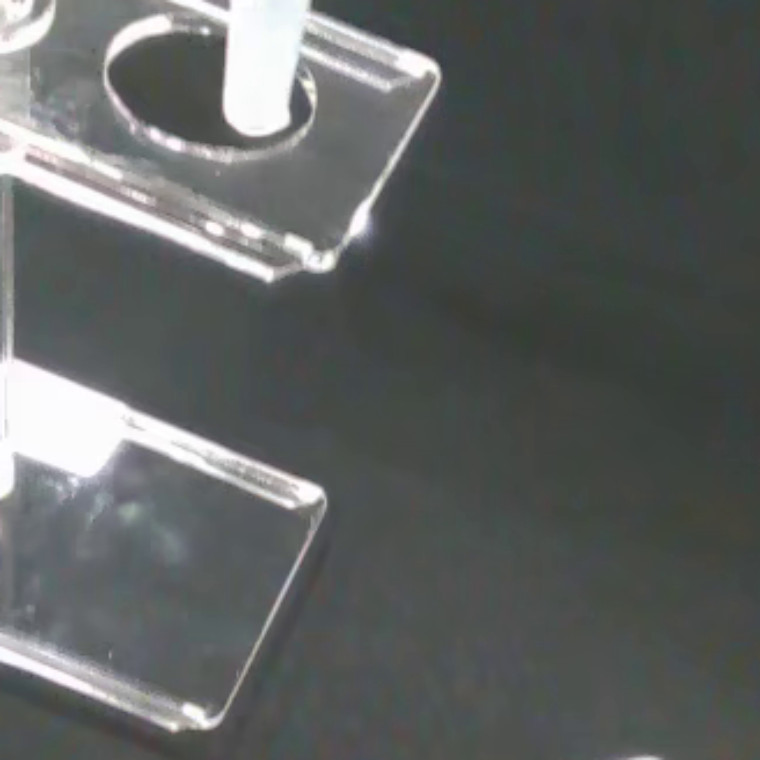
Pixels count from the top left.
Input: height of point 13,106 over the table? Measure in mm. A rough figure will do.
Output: 181 mm
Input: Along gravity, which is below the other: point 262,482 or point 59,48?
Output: point 262,482
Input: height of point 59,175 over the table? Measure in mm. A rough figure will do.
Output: 178 mm
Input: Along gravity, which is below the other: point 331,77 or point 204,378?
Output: point 204,378
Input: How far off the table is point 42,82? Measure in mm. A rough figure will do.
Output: 181 mm
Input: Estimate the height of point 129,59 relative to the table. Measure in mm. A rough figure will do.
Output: 182 mm
